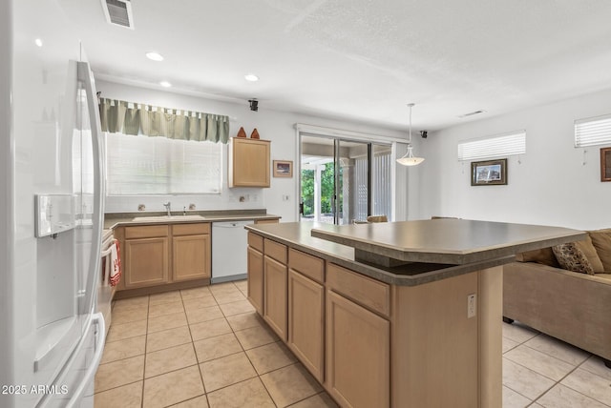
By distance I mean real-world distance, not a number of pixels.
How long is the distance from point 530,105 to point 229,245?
5080 millimetres

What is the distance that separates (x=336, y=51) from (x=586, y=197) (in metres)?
4.06

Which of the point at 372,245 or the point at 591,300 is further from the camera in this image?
the point at 591,300

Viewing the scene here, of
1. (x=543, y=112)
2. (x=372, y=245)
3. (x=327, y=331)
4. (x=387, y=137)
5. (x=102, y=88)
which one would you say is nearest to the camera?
(x=372, y=245)

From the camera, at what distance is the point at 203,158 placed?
4289mm

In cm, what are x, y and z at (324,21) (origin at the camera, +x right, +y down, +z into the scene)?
(15, -152, 236)

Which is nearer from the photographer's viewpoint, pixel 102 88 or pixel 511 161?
pixel 102 88

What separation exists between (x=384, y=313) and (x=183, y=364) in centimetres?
165

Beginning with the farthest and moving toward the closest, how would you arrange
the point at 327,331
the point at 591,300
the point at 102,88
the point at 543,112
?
the point at 543,112, the point at 102,88, the point at 591,300, the point at 327,331

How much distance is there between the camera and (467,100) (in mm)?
4238

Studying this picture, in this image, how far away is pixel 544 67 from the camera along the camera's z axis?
314cm

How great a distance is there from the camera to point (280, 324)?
2.22 meters

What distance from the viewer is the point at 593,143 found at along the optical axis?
393 cm

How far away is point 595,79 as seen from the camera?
347 cm

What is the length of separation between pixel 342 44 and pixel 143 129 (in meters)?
2.77

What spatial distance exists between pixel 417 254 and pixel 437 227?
698 mm

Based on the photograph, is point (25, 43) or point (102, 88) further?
point (102, 88)

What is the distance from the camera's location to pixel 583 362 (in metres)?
2.10

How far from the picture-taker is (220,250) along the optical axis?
384 cm

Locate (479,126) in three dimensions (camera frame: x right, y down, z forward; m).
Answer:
(3.28, -1.47, 5.34)

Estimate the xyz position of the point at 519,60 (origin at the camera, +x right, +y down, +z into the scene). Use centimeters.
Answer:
(227, -152, 300)

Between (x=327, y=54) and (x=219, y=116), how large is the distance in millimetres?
2026

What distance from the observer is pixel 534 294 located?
2.44 m
